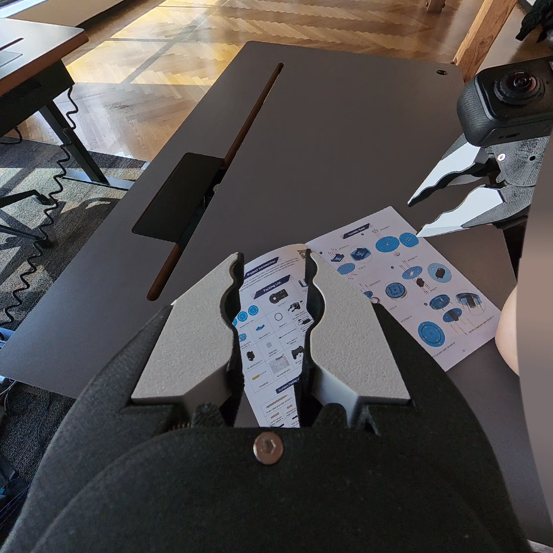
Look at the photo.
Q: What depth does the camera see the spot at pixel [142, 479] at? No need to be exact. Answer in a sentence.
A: I'd say 5 cm.
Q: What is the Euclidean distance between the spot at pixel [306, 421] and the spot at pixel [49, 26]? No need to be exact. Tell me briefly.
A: ~168 cm
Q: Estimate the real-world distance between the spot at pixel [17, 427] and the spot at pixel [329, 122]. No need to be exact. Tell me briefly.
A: Straight line: 155 cm.
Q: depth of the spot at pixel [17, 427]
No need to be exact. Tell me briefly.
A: Roughly 95 cm.
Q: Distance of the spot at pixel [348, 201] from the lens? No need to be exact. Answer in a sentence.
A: It's roughly 52 cm from the lens.
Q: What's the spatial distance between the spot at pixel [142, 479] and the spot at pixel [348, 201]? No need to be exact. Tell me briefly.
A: Straight line: 54 cm.
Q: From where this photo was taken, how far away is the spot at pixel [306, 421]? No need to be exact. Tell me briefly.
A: 31 cm.
